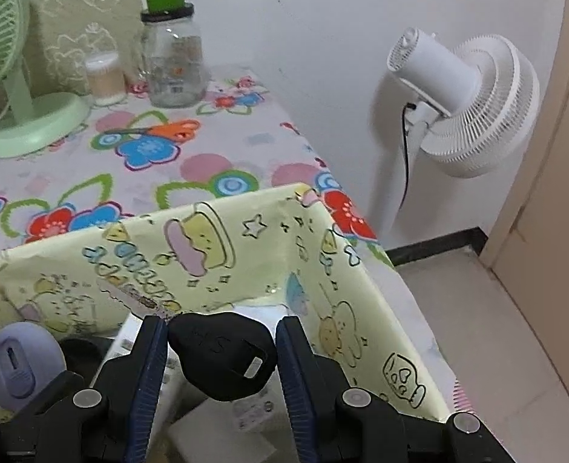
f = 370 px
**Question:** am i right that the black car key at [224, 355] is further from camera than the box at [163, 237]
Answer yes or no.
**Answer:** no

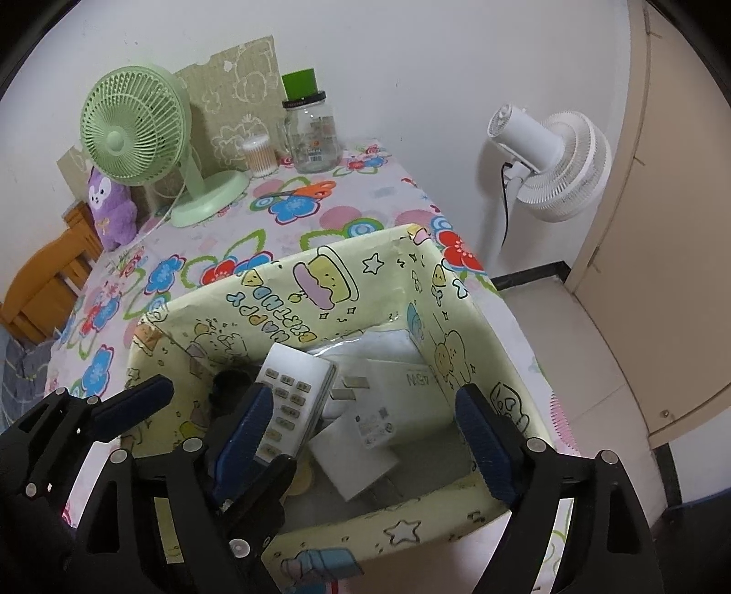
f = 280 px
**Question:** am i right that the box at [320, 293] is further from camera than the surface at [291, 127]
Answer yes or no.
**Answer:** no

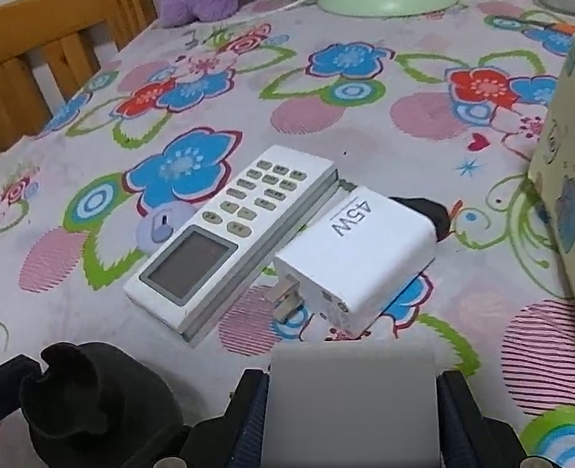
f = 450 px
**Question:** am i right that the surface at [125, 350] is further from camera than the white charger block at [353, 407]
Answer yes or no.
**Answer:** yes

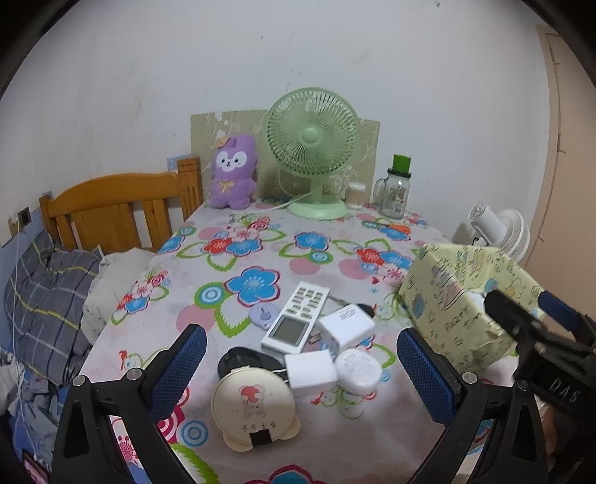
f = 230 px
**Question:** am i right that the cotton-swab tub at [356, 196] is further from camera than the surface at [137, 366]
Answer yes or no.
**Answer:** yes

